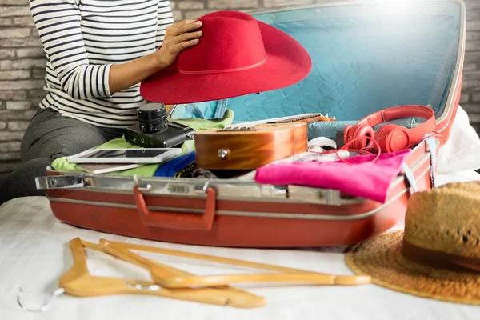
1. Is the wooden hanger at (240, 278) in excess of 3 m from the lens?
no
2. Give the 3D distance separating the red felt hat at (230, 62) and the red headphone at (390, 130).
about 0.35 m
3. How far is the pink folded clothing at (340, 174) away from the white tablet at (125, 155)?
about 0.46 m
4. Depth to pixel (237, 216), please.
about 1.44 m
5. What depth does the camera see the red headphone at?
about 1.55 m
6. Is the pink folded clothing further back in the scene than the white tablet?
no
